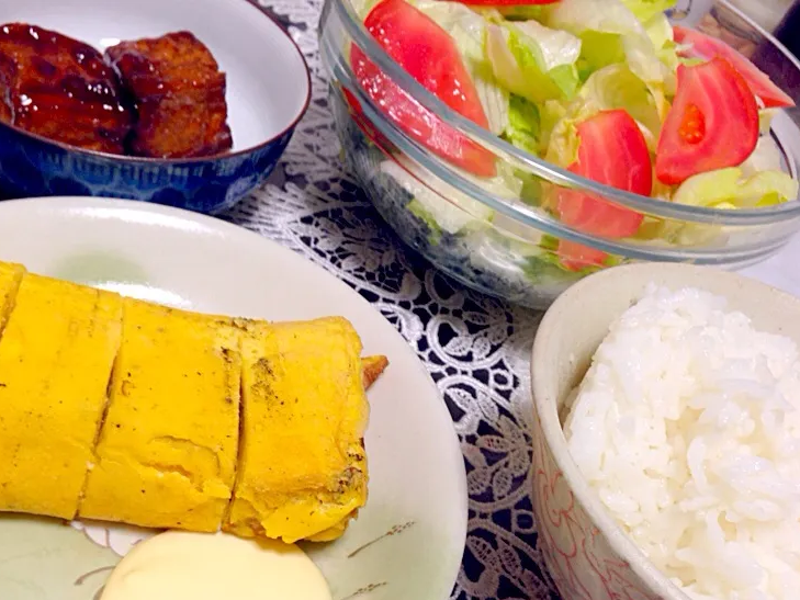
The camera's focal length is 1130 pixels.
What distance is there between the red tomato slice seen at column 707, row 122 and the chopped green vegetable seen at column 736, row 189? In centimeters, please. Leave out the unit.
2.6
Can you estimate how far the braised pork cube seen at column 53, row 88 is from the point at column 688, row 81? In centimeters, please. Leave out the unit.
22.4
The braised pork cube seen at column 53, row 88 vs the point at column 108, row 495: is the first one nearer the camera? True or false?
False
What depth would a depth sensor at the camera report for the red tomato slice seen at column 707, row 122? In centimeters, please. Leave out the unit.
40.0
